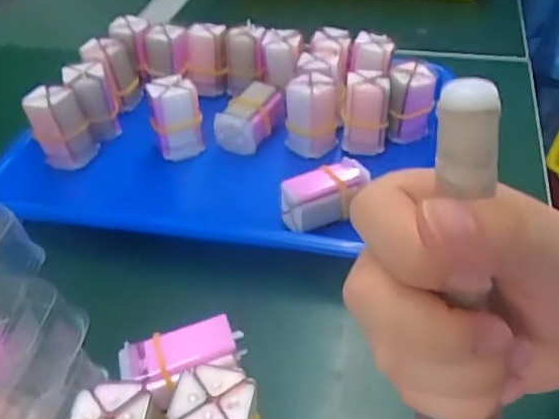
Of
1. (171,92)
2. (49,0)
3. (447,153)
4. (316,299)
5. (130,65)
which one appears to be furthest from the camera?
(49,0)

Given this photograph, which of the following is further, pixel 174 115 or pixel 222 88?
pixel 222 88

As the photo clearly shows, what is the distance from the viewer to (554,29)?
944 mm

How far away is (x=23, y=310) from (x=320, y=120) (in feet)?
0.834

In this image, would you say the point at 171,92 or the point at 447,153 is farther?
the point at 171,92

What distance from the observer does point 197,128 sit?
0.487 m

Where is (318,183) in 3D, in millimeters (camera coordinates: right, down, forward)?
(27, -17, 410)

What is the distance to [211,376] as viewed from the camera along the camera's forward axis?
0.282 m

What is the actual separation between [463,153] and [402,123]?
1.053 ft

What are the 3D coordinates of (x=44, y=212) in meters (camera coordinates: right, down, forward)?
(-0.159, 0.001, 0.428)

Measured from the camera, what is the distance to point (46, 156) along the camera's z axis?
48.5 centimetres

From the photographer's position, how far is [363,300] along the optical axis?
0.603ft

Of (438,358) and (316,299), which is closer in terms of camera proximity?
(438,358)

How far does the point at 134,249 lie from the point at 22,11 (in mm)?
517

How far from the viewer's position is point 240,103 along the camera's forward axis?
493 mm

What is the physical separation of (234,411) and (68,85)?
30.4 cm

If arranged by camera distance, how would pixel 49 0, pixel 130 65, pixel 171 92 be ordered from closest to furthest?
pixel 171 92
pixel 130 65
pixel 49 0

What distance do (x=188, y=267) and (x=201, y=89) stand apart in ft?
0.638

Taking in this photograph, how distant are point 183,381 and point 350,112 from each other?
0.828 feet

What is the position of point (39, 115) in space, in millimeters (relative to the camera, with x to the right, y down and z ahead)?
(-175, -69, 459)

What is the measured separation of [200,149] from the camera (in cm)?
49.7

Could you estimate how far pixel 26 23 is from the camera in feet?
2.670

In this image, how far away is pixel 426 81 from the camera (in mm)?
459
